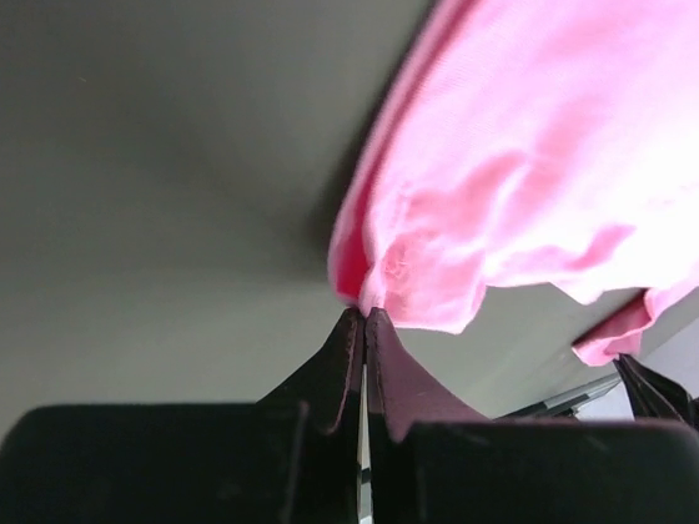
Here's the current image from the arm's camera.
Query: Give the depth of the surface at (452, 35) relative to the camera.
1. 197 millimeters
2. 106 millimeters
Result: 2. 106 millimeters
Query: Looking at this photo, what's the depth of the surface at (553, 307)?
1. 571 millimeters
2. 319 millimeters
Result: 2. 319 millimeters
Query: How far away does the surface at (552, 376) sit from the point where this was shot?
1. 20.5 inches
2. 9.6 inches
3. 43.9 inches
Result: 1. 20.5 inches
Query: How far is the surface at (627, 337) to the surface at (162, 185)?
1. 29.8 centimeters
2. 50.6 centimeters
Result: 2. 50.6 centimeters
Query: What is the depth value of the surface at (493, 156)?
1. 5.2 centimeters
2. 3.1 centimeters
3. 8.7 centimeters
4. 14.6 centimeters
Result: 4. 14.6 centimeters
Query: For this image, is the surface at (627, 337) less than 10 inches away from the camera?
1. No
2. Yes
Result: 1. No
